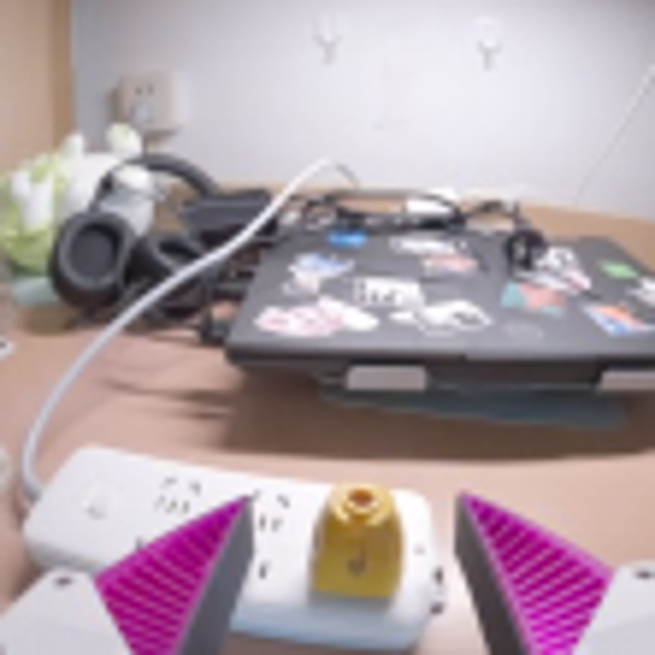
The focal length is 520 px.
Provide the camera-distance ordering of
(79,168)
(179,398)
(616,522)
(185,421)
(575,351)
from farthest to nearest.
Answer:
(79,168) → (179,398) → (185,421) → (575,351) → (616,522)

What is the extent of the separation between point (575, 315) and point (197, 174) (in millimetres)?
407

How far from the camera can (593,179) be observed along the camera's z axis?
66.8 centimetres

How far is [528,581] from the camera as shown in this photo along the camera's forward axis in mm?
106

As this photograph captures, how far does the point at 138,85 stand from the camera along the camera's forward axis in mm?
645

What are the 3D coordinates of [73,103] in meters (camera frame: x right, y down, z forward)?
(-0.360, -0.310, 0.613)

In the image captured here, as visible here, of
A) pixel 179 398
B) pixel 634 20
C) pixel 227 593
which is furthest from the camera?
pixel 634 20

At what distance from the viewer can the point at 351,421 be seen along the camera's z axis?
1.052 feet

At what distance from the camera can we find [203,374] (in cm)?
36.1

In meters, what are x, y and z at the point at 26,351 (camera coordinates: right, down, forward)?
(-0.250, 0.022, 0.377)

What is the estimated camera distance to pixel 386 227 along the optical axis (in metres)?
0.477

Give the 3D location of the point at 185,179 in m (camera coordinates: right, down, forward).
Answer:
(-0.156, -0.160, 0.534)

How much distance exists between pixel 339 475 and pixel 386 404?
72 millimetres

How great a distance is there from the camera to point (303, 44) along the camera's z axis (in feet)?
2.057

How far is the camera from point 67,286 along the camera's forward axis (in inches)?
15.31

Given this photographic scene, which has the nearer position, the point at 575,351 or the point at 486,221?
the point at 575,351

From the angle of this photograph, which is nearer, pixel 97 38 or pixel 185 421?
pixel 185 421

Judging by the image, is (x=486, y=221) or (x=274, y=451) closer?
(x=274, y=451)

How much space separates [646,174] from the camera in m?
0.649

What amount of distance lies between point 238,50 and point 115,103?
8.22 inches

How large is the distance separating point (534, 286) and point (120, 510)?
12.30 inches

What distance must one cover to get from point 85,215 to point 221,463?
0.897ft

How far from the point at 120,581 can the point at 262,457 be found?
18.6cm
